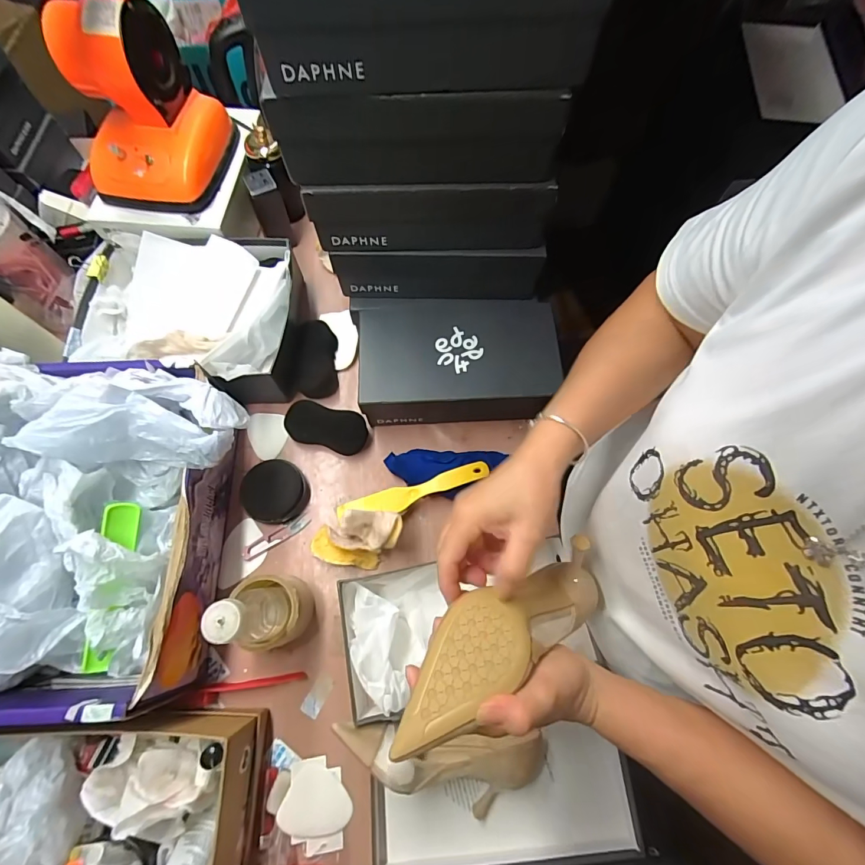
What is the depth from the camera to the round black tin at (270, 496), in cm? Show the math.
Edges: (239, 491), (310, 491)
Physical size parallel to the image plane ≈ 10.6 cm
Size in the image = 310 − 239 = 71 px
Focal length ≈ 420 px
Distance from the camera = focal length × physical size / size in the image = 420 × 10.6 / 71 = 62.7 cm
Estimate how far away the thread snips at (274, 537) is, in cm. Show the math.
Edges: (243, 556), (310, 518)
Physical size parallel to the image plane ≈ 11.3 cm
Size in the image = √((310 − 243)² + (556 − 518)²) = 77 px
Distance from the camera = focal length × physical size / size in the image = 420 × 11.3 / 77 = 61.6 cm
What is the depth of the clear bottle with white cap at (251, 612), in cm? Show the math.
Edges: (200, 624), (290, 610)
Physical size parallel to the image plane ≈ 10.5 cm
Size in the image = √((290 − 200)² + (624 − 610)²) = 91 px
Distance from the camera = focal length × physical size / size in the image = 420 × 10.5 / 91 = 48.5 cm
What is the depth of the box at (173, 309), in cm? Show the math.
Edges: (80, 319), (304, 319)
Physical size parallel to the image plane ≈ 36.6 cm
Size in the image = 304 − 80 = 224 px
Distance from the camera = focal length × physical size / size in the image = 420 × 36.6 / 224 = 68.6 cm
